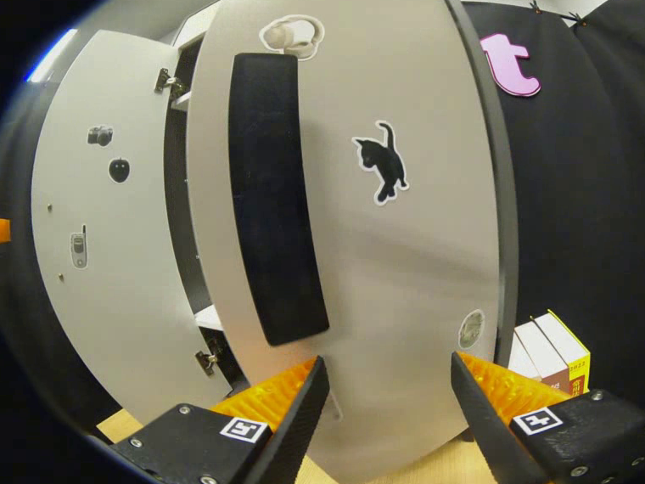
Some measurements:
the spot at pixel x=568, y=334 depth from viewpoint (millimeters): 271
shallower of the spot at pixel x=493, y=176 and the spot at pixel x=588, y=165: spot at pixel x=493, y=176
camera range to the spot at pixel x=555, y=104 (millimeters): 503
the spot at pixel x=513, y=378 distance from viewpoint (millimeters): 86
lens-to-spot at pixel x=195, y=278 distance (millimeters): 492
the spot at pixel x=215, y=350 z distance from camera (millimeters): 492
